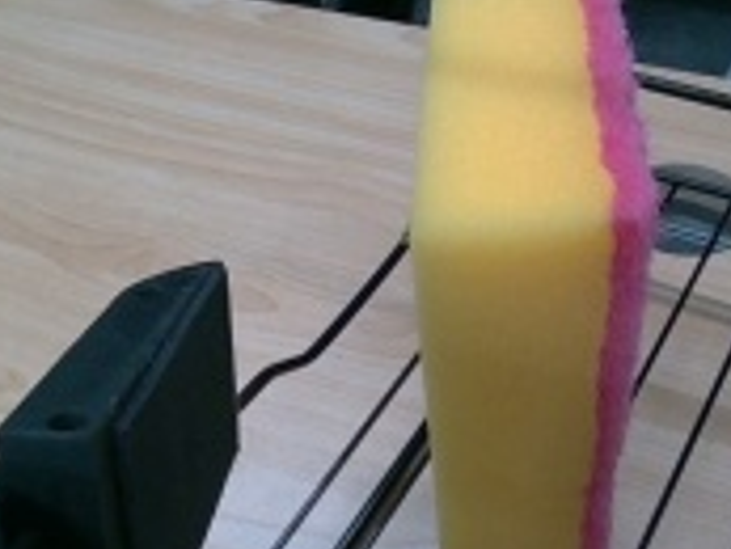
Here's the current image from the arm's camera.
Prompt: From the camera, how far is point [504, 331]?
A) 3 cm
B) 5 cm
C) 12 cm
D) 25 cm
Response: C) 12 cm

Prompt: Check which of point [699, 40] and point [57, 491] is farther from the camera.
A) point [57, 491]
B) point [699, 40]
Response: B) point [699, 40]

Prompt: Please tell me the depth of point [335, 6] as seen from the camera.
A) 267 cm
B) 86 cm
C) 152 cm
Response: C) 152 cm

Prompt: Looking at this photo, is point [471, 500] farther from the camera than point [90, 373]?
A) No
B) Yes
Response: B) Yes

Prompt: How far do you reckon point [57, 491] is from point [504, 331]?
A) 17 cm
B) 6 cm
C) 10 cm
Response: B) 6 cm

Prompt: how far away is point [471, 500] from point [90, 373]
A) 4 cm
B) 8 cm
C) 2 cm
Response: B) 8 cm

